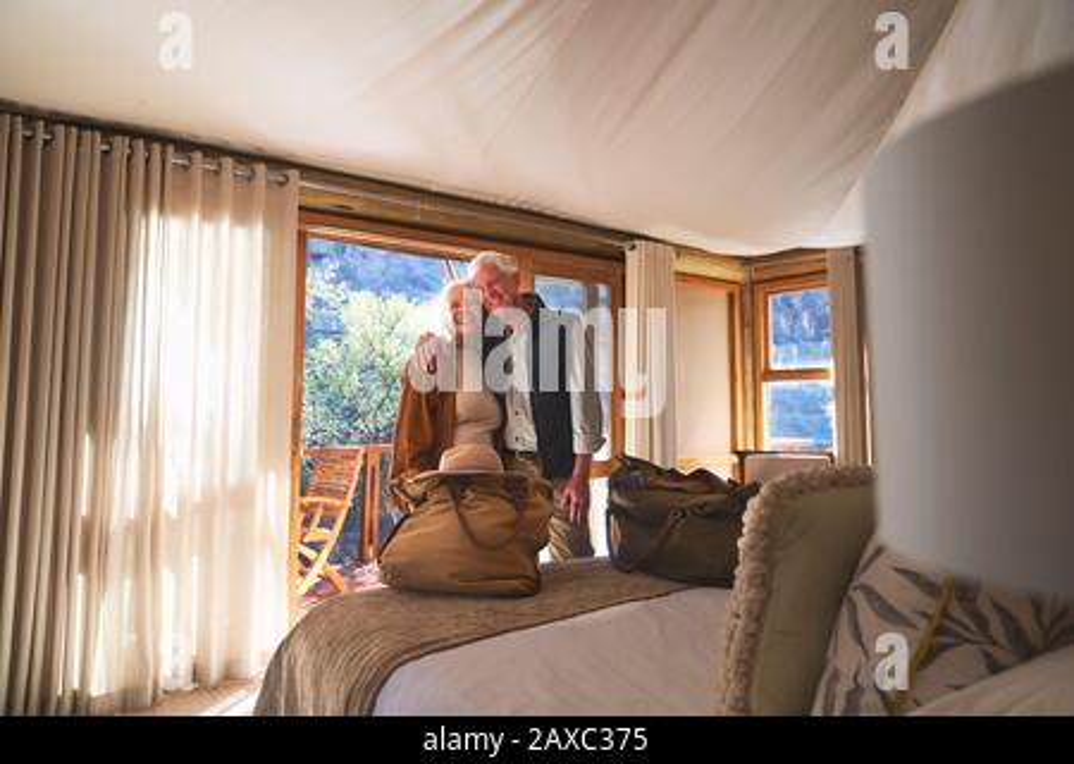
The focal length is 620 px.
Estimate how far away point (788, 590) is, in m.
0.889
